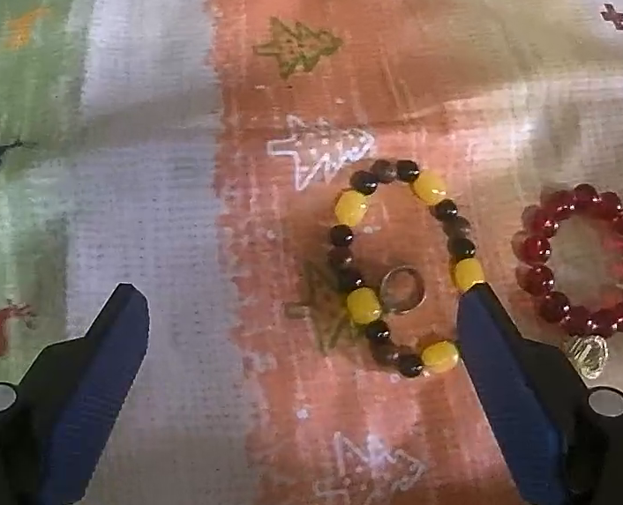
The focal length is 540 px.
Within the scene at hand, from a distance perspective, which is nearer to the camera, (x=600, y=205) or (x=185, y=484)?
(x=185, y=484)

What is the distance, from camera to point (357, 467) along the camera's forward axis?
0.191 m

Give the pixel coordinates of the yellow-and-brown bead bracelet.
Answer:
[401, 270]

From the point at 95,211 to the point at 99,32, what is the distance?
0.326ft

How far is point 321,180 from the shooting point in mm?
219

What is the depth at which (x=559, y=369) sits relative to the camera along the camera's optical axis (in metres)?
0.090

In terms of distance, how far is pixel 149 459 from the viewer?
182mm

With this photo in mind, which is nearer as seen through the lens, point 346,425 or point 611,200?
point 346,425

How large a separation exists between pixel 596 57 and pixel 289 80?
161mm

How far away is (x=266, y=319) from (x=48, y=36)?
179 millimetres

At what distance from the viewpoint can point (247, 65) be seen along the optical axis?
24.2 cm

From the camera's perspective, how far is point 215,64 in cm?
24.1

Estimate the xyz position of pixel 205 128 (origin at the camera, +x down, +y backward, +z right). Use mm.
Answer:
(-51, -217, -44)

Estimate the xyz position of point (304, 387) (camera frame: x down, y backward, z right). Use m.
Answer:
(0.050, -0.198, -0.002)

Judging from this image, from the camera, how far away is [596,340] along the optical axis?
0.210 metres

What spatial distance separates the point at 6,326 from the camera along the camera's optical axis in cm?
19.4

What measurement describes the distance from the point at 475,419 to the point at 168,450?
0.116 m

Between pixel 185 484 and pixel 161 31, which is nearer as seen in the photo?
pixel 185 484
